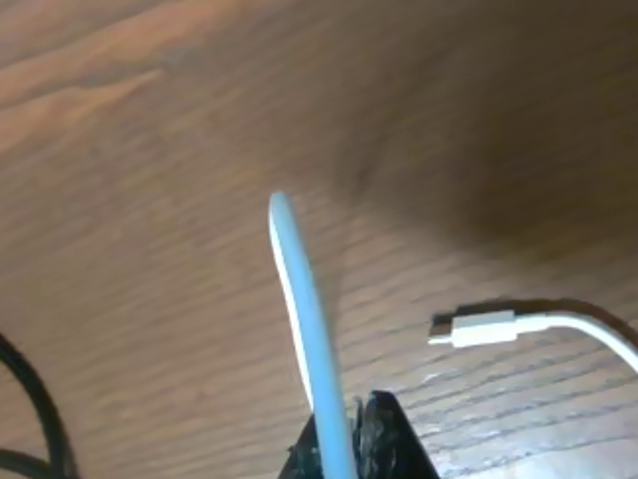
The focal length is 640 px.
The surface at (617, 391) sits 0.164 meters from the camera.
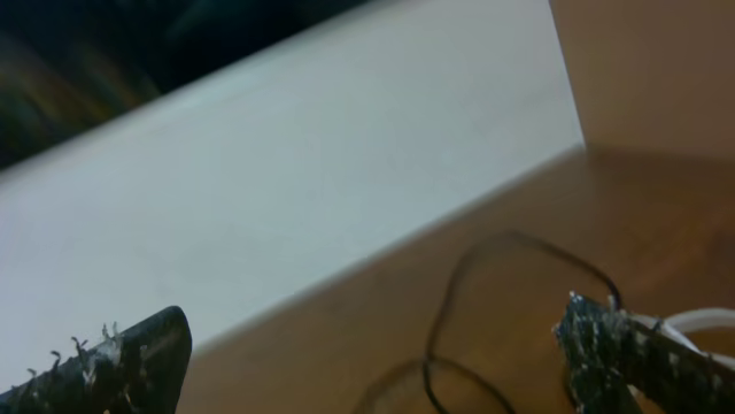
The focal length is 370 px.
The white wall seen at (287, 173) sits 0.583 meters from the camera.
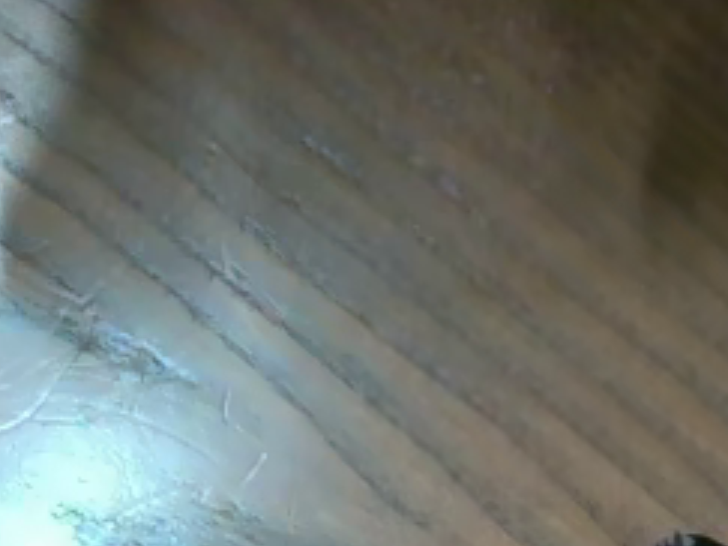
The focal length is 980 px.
The surface at (337, 208) sits 0.136 meters from the camera.
